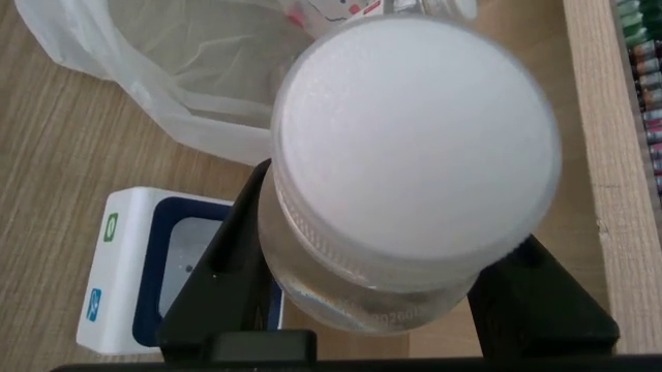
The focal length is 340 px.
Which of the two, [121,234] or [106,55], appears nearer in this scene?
[106,55]

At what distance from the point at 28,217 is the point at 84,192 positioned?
0.032 m

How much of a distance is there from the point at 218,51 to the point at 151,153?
0.116 meters

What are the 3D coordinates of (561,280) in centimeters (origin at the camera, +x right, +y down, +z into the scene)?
(5.2, 2.2, 7.5)

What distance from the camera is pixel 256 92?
326 mm

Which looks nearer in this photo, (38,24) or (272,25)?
(38,24)

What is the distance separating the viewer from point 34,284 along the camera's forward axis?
0.652 feet

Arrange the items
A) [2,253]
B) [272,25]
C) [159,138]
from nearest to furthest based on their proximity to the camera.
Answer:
[2,253] → [159,138] → [272,25]

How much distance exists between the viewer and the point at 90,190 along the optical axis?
0.225 m

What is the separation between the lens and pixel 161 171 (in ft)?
0.849

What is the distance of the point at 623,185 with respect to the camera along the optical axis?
0.201 metres

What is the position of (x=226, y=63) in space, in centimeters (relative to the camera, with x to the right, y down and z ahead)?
(-9.6, -11.2, 30.9)

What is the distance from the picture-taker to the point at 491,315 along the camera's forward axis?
84 millimetres

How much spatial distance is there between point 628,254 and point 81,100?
0.356m

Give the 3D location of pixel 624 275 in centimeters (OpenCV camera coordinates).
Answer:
(16.5, 5.1, 18.7)

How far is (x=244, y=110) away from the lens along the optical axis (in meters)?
0.314

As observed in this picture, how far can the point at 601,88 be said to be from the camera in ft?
0.735

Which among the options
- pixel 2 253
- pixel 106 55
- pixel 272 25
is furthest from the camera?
pixel 272 25

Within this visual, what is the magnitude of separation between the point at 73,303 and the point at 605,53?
0.387 meters

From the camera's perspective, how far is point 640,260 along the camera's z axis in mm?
185

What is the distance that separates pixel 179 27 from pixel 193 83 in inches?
1.95

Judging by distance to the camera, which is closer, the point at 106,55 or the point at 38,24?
the point at 106,55

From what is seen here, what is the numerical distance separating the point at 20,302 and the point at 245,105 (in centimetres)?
21.3
